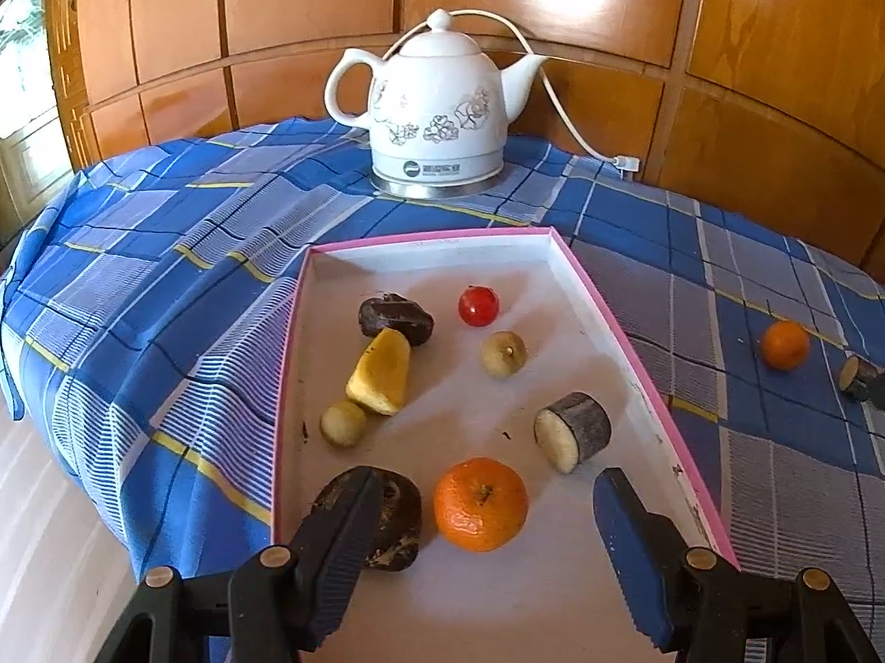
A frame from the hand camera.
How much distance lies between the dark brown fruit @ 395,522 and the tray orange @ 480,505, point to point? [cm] I get 3.6 cm.
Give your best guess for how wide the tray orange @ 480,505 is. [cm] Around 3.9 cm across.
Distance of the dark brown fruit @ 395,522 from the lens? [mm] The depth is 156 mm.
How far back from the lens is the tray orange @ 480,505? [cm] Close to 15.2 cm.
